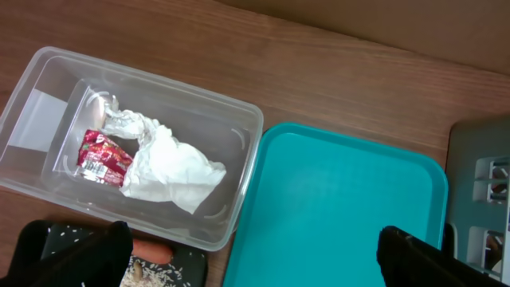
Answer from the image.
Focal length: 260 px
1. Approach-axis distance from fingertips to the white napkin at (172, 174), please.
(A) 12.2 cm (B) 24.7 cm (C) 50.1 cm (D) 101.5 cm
B
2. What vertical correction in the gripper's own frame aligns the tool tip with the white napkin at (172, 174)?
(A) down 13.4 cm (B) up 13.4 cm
A
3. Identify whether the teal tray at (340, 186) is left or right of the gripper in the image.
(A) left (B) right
B
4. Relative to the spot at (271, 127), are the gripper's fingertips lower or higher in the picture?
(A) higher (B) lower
B
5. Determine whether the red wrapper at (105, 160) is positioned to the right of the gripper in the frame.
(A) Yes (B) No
B
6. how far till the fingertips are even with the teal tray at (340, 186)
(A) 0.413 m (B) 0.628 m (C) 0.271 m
C
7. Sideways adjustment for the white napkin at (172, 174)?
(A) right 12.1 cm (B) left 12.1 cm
B
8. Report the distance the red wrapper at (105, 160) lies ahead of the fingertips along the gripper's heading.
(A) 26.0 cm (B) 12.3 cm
A
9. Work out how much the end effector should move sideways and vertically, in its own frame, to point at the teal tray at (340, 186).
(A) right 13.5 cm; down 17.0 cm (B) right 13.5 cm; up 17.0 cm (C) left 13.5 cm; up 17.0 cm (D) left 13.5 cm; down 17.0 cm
A
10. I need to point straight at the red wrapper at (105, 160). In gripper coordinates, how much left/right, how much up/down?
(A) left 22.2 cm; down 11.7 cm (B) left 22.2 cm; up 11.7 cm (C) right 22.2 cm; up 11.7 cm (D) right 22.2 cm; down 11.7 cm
A
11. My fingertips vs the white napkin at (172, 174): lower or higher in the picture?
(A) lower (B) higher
A
